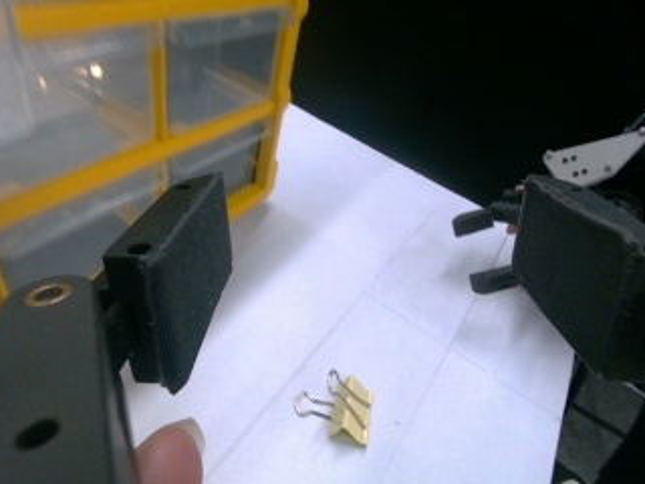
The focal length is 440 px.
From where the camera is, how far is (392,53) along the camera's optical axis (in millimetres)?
1365

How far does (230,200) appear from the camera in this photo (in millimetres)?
435

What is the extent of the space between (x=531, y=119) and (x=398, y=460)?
3.940 ft

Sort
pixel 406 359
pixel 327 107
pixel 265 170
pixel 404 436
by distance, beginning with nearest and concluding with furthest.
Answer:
1. pixel 404 436
2. pixel 406 359
3. pixel 265 170
4. pixel 327 107

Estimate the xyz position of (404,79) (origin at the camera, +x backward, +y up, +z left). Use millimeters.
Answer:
(-1385, 519, -263)

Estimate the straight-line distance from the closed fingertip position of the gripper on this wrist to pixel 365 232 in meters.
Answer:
0.377

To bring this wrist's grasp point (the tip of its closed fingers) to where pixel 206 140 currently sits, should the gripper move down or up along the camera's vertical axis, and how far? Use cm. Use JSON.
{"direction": "up", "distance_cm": 7.5}

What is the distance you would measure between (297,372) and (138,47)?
243 millimetres

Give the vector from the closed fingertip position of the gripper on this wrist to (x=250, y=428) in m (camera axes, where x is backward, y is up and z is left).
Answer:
(-0.192, -0.132, 0.059)

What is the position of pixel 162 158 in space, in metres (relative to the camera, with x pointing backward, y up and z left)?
(-0.316, 0.059, 0.113)

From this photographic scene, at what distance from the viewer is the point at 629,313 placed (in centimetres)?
7.6

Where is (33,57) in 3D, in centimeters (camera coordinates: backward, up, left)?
(-21.4, 8.8, 13.7)

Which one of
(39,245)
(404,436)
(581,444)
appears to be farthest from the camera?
(581,444)

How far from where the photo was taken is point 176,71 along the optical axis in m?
0.292

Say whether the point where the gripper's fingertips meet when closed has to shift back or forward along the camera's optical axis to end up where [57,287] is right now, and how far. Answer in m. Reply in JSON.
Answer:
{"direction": "back", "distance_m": 0.032}

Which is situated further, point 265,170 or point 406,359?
point 265,170

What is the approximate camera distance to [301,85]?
1.589 meters

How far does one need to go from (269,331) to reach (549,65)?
116.6 cm

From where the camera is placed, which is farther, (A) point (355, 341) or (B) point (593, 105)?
(B) point (593, 105)

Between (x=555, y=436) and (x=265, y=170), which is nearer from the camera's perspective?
(x=555, y=436)

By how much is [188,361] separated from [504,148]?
4.594 feet

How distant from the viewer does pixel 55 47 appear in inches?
8.65

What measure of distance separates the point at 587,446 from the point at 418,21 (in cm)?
126.8

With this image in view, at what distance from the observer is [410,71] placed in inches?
53.69

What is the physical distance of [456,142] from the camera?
1.389 meters

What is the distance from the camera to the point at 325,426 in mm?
312

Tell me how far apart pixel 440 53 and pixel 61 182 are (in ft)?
4.140
